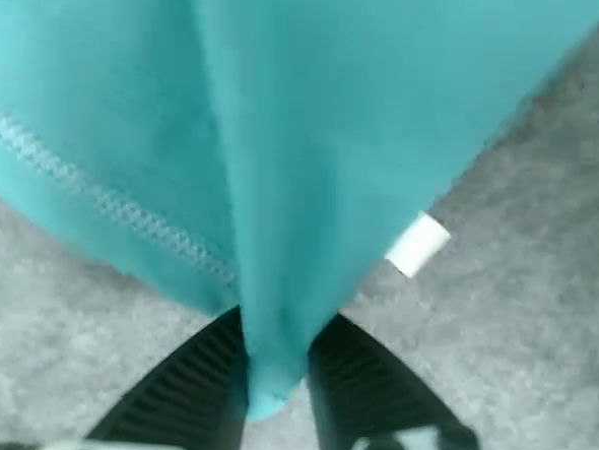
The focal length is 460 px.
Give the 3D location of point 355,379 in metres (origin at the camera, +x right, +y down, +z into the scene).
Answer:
(0.012, 0.033, 0.097)

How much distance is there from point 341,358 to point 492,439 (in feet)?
0.236

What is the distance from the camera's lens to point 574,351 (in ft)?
0.422

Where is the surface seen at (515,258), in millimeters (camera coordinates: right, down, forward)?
(57, 9, 120)

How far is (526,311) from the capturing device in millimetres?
125

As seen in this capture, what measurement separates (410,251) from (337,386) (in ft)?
0.132

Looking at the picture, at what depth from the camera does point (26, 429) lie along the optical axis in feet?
0.479

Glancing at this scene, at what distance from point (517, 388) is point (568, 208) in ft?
0.182

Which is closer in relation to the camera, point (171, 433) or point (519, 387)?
point (171, 433)

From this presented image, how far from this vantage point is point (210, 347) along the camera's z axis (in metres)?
0.104

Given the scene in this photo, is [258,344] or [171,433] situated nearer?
[171,433]

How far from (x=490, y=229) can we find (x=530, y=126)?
0.027m

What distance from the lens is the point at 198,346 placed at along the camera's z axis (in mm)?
104

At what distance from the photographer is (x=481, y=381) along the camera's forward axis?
0.134 m

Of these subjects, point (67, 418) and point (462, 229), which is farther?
point (67, 418)

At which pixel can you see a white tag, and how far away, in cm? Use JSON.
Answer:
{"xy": [419, 246], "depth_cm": 11.7}

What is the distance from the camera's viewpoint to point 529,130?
0.109 metres

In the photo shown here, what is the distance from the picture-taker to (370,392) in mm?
92
